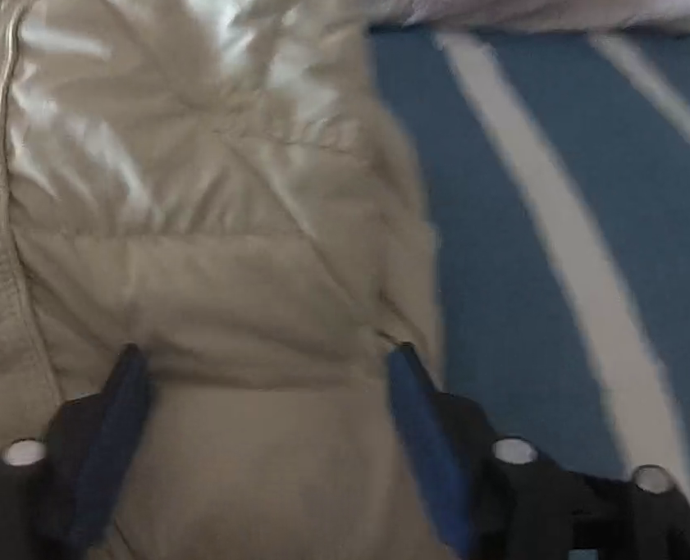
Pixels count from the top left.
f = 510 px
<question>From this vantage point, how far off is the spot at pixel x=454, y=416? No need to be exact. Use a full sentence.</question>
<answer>The distance from the camera to the spot at pixel x=454, y=416 is 90 mm.</answer>
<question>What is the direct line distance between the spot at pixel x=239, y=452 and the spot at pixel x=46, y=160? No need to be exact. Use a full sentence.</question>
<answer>The spot at pixel x=46, y=160 lies at a distance from the spot at pixel x=239, y=452 of about 77 mm.</answer>
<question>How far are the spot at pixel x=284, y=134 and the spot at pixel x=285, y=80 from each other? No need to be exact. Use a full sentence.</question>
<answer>The estimated distance from the spot at pixel x=285, y=80 to the spot at pixel x=284, y=134 is 17 mm.</answer>
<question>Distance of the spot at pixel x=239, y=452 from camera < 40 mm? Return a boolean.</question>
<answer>false</answer>
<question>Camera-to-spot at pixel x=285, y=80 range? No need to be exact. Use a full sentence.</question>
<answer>The picture puts the spot at pixel x=285, y=80 at a depth of 118 mm.</answer>
